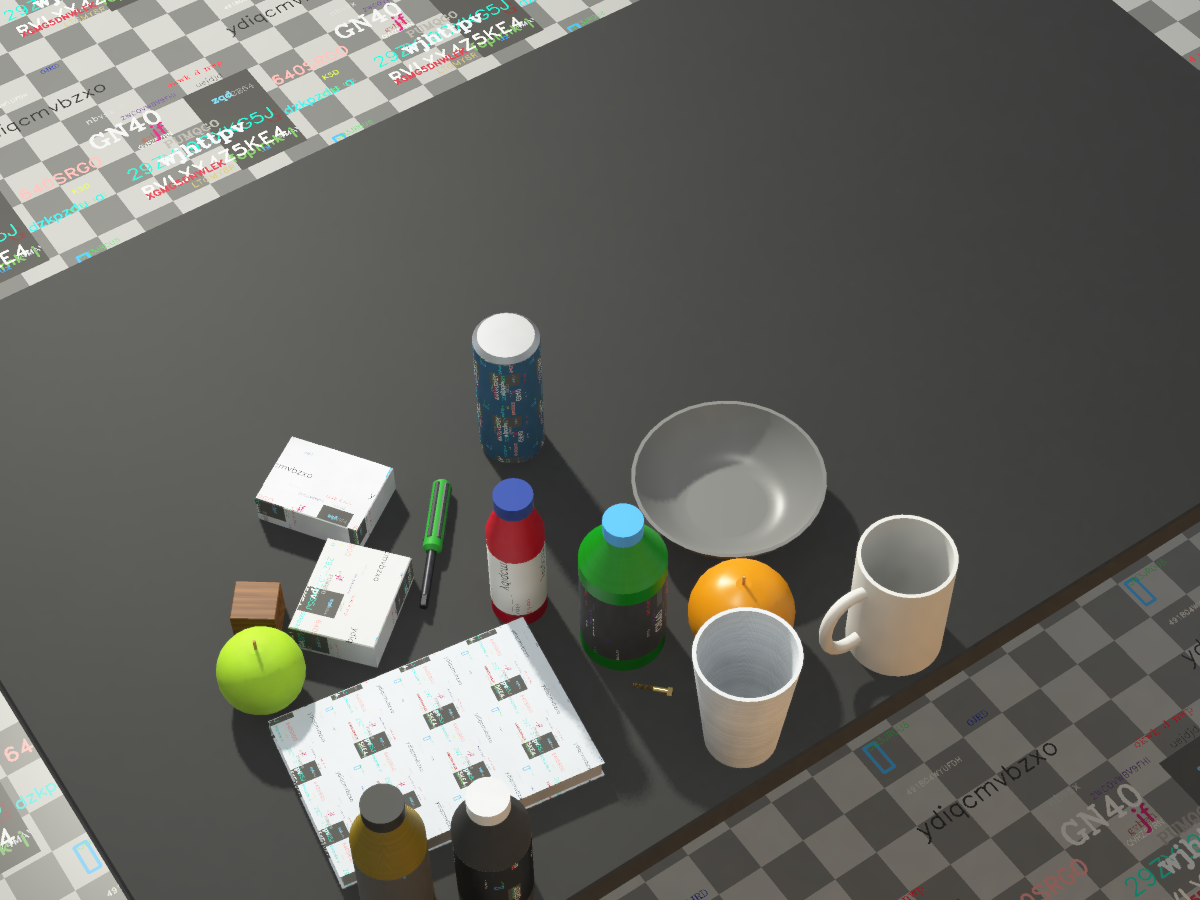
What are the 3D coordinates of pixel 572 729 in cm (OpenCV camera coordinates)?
(-2.0, 20.6, 166.4)

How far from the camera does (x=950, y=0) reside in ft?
7.139

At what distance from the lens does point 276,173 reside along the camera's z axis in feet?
6.695

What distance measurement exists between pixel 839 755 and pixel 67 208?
1.234 meters

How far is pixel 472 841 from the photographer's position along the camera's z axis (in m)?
1.510

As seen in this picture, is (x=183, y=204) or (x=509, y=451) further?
(x=183, y=204)

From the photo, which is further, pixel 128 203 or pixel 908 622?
pixel 128 203

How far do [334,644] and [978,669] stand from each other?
969 millimetres

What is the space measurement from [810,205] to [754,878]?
2.358 feet

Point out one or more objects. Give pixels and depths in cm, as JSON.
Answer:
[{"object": "box", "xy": [352, 602], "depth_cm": 172.2}, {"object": "cube", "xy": [257, 605], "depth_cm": 171.3}]

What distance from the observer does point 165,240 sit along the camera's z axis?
1991 millimetres

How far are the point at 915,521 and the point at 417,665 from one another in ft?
1.274

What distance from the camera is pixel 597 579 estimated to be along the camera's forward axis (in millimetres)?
1635

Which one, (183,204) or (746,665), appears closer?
(746,665)

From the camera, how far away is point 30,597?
1.761 m

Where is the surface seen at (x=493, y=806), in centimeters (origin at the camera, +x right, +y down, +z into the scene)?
(-7.1, 23.6, 149.3)

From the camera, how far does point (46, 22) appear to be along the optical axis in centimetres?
310.0

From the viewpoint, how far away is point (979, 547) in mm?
1783
